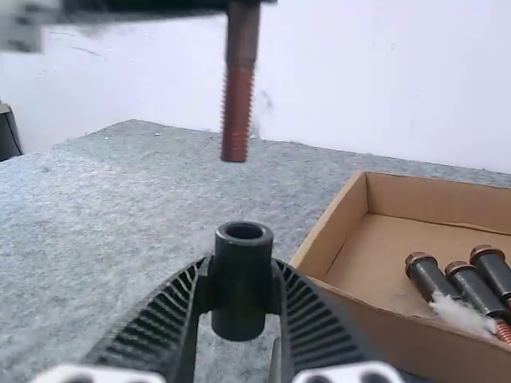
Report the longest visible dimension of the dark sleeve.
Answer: 3.9 centimeters
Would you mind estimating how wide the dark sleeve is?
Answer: 2.0 centimeters
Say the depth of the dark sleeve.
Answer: 10.7 centimeters
